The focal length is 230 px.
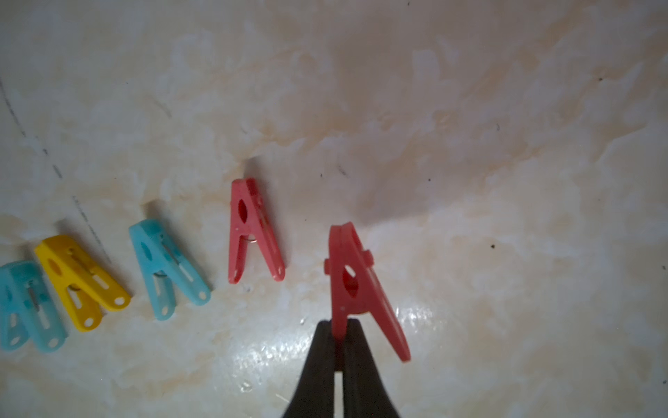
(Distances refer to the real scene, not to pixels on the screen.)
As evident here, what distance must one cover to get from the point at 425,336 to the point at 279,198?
115mm

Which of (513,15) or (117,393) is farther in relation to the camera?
(117,393)

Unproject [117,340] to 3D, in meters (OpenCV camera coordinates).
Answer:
(-0.146, 0.083, 0.156)

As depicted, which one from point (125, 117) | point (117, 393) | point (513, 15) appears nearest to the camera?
point (513, 15)

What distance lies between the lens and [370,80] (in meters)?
0.12

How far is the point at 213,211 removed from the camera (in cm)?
13.7

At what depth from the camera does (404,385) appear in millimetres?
146

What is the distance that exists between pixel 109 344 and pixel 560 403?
290mm

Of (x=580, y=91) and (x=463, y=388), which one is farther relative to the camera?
(x=463, y=388)

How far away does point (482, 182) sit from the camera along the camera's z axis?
0.12 metres

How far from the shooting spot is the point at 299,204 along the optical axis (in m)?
0.13

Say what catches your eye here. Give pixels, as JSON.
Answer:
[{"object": "red clothespin", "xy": [356, 285]}]

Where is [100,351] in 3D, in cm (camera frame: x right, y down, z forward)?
(-16.0, 9.2, 15.9)

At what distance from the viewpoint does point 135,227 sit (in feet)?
0.42

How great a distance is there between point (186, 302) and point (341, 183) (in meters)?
0.12

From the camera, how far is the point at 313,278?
13.8 centimetres

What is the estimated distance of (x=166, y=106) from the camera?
0.423ft

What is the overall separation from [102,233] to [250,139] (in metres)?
0.11
